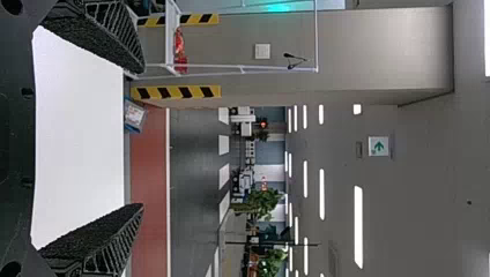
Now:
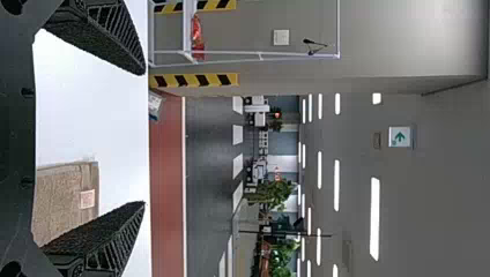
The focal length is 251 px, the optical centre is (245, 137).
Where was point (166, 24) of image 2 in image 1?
[149, 38]
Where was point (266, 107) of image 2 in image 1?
[252, 117]
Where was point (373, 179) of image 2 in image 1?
[356, 188]
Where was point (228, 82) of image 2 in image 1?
[211, 94]
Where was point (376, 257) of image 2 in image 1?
[360, 266]
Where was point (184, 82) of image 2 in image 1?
[167, 94]
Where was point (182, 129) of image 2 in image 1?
[165, 140]
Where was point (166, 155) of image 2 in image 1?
[150, 167]
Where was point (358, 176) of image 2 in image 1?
[342, 184]
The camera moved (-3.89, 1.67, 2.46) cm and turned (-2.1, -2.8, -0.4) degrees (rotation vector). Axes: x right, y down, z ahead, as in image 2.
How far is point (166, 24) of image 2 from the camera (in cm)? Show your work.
Same point in image 1: (149, 38)
Lens distortion: small
Without the rotation = (149, 38) rotated by (2.1, 2.8, 0.4) degrees = (162, 28)
Shift in x = 162 - 166 = -4 px, too small to triangulate
Estimated depth ~ 214.0 cm
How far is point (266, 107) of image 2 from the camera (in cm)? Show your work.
Same point in image 1: (252, 117)
Lens distortion: small
Without the rotation = (252, 117) rotated by (2.1, 2.8, 0.4) degrees = (265, 108)
Shift in x = 265 - 266 = -1 px, too small to triangulate
Estimated depth ~ 930.5 cm
